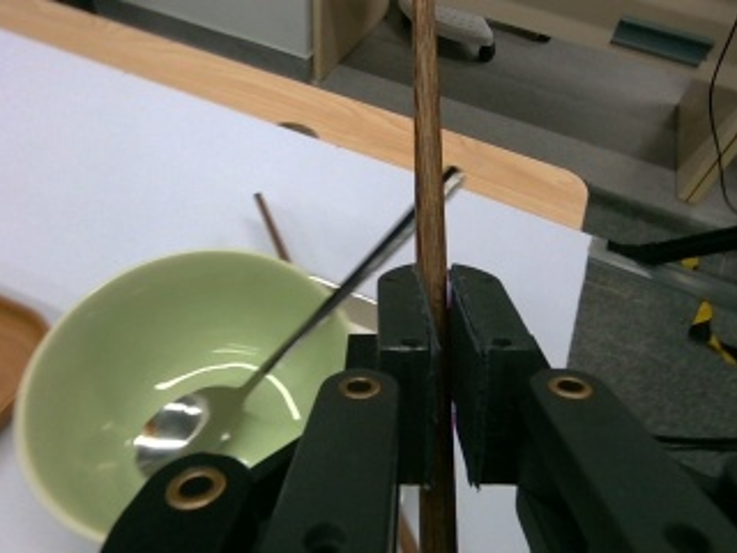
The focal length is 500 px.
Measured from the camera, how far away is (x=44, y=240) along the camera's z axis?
0.306 metres

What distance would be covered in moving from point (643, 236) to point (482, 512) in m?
1.225

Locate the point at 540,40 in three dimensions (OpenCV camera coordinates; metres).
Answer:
(0.659, -0.905, 1.879)

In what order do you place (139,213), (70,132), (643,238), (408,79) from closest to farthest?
(139,213)
(70,132)
(643,238)
(408,79)

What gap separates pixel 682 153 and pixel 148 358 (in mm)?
1601

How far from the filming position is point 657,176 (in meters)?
1.405

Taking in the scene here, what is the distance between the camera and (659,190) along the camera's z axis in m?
1.365

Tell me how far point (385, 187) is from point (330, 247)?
0.071 meters

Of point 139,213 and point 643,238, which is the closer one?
point 139,213

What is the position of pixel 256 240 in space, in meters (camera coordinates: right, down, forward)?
(-0.070, -0.023, 0.320)

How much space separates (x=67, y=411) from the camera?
194 millimetres

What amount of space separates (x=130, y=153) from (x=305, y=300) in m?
0.223

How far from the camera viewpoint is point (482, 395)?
77 mm

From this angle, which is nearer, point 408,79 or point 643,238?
point 643,238

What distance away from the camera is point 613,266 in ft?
3.860

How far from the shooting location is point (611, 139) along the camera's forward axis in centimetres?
150.2

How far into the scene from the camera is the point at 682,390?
0.977m

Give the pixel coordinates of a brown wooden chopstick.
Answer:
[427, 139]
